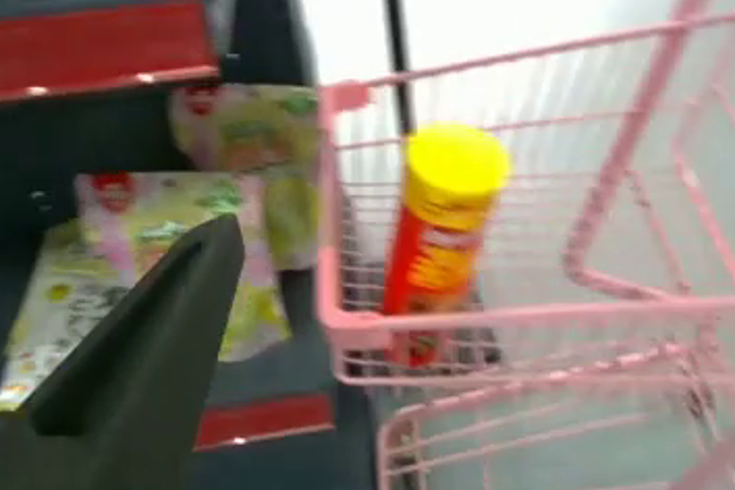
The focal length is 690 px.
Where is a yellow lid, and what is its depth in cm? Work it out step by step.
Location: (457, 156)
Opposite edges: (408, 147), (506, 172)
Size in pixels = sqrt((506 - 408)^2 + (172 - 147)^2) = 101 px
Physical size: about 6.5 cm
Depth = focal length * physical size / size in pixels = 690 * 6.5 / 101 = 44.4 cm
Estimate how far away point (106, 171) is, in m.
0.782
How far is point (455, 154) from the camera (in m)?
0.442
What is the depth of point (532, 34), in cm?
207.3
